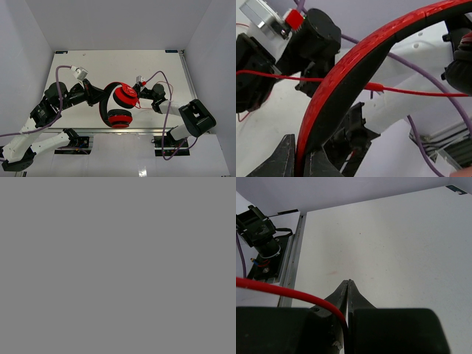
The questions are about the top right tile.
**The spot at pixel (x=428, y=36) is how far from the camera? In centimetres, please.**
That's 40.4 centimetres.

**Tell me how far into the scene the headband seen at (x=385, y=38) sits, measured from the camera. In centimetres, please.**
Maybe 11.7 centimetres.

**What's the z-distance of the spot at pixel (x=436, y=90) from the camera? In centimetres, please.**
Estimated at 46.3 centimetres.

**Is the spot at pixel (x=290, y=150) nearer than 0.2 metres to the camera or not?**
Yes

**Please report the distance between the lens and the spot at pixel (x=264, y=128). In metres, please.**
Depth: 0.569 metres.

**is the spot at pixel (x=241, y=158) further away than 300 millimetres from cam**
Yes

